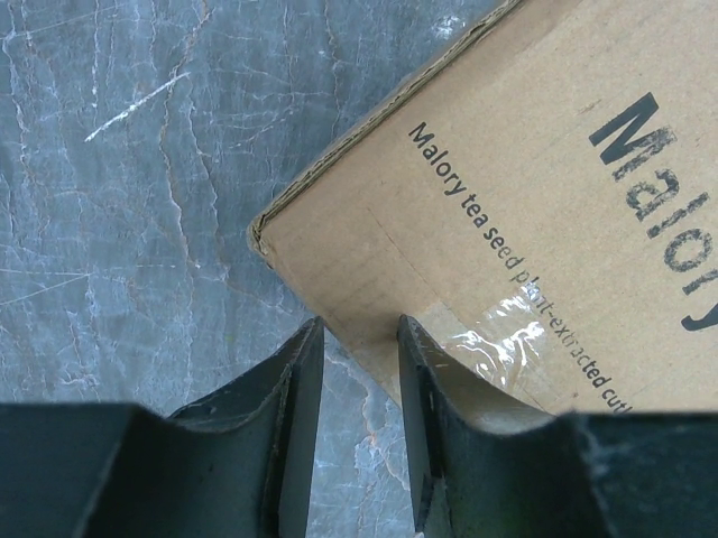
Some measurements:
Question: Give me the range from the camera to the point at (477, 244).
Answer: 14.0 cm

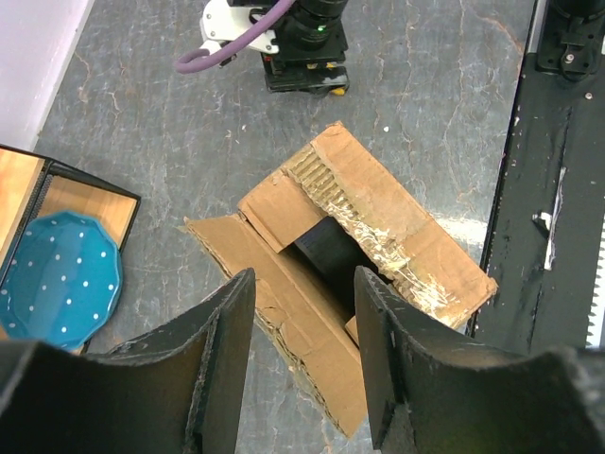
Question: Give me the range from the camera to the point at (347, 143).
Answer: 27.3 cm

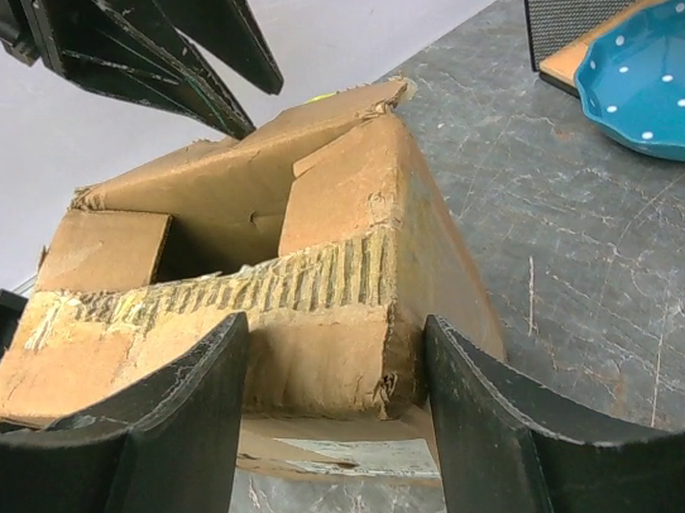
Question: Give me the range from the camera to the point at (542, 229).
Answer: 38.9 cm

